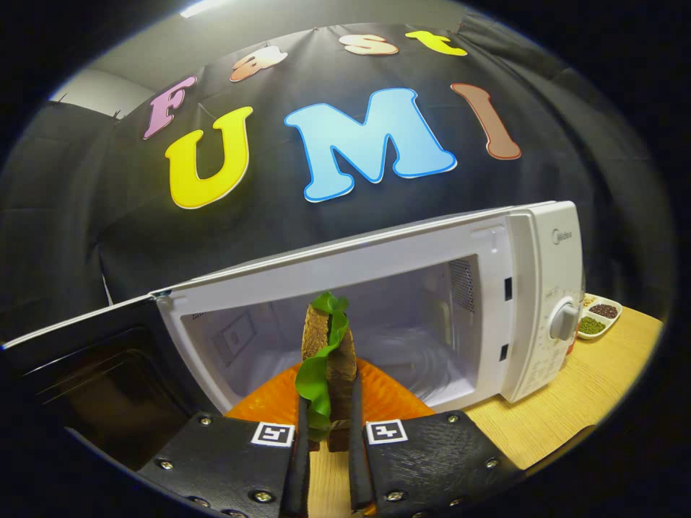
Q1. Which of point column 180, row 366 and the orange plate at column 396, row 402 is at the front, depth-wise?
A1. the orange plate at column 396, row 402

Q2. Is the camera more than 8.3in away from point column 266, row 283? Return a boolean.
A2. false

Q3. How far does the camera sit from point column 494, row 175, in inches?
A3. about 18.0in

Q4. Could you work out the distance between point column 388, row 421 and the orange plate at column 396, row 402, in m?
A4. about 0.021m

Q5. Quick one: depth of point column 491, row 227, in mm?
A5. about 155mm

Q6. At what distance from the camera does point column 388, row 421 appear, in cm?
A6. about 6.4cm

